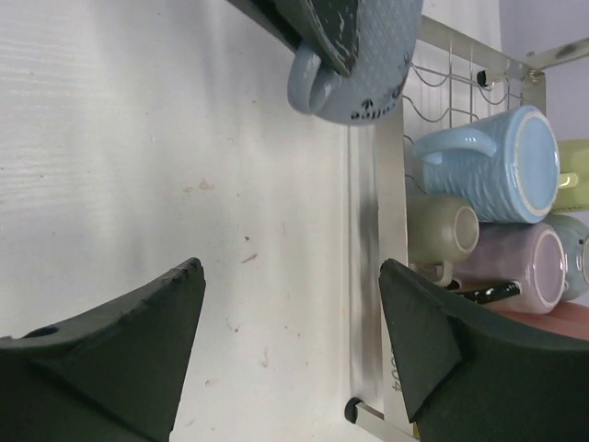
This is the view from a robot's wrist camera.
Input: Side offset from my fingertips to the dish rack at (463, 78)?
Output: Something like 223 millimeters to the right.
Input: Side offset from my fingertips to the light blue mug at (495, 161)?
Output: Something like 162 millimeters to the right.
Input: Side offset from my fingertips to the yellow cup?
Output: Something like 280 millimeters to the right.
